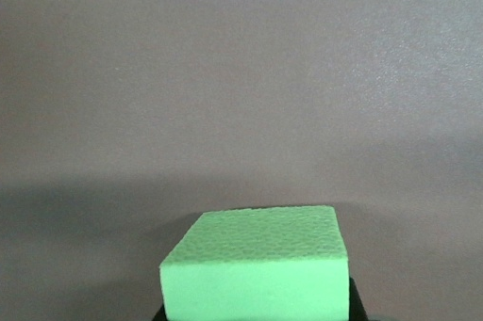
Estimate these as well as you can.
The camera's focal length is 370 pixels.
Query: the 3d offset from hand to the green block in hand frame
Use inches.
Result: Left 0.0 inches, up 1.1 inches, back 1.8 inches.
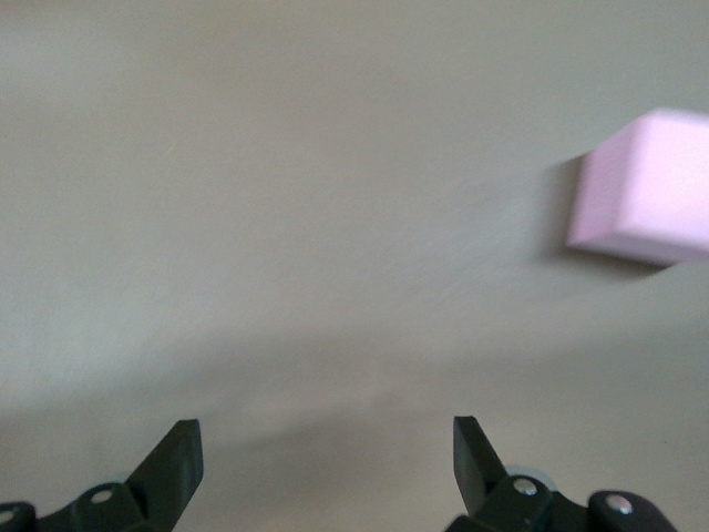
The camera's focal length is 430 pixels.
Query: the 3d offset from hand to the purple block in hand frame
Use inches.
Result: Right 5.8 inches, up 3.3 inches, forward 1.8 inches.
